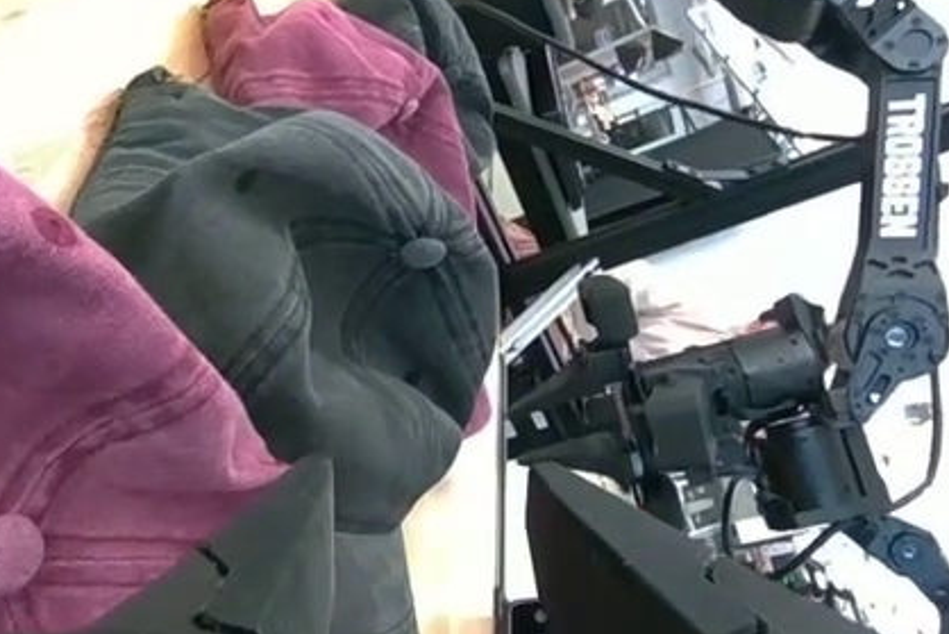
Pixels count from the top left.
Query: For the top button at x=7, y=541 to stay on its side of the gripper but get farther away, must it move left or right in the camera's view?
Options: left | right
Result: left
Query: To put the top button at x=7, y=541 dead centre, is aiming the camera a bit more to the right the correct fix?
Options: yes | no
Result: no
